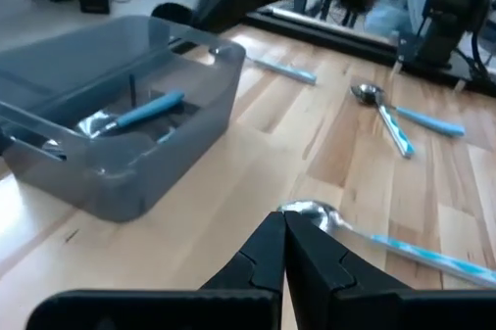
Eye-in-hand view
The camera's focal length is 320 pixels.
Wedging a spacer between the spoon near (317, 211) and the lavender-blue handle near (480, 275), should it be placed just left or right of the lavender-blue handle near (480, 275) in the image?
left

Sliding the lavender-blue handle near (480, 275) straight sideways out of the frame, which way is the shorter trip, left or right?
right

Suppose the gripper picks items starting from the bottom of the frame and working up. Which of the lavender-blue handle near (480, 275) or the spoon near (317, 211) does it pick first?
the lavender-blue handle

